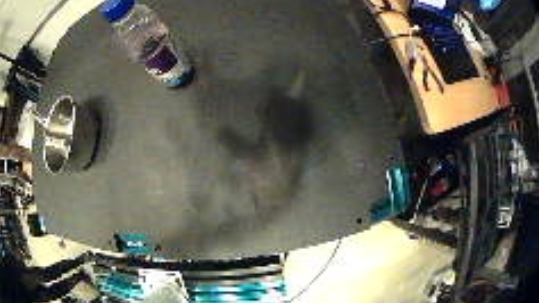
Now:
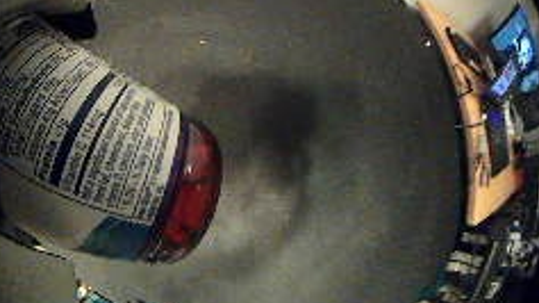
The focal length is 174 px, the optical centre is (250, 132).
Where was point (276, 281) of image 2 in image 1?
[186, 182]
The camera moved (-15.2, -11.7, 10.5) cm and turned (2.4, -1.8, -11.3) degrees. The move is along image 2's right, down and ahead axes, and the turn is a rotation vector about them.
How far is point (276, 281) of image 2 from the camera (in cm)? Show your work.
In image 1: (186, 182)
Lens distortion: too large to triangulate
Depth by eye ≈ 18.0 cm
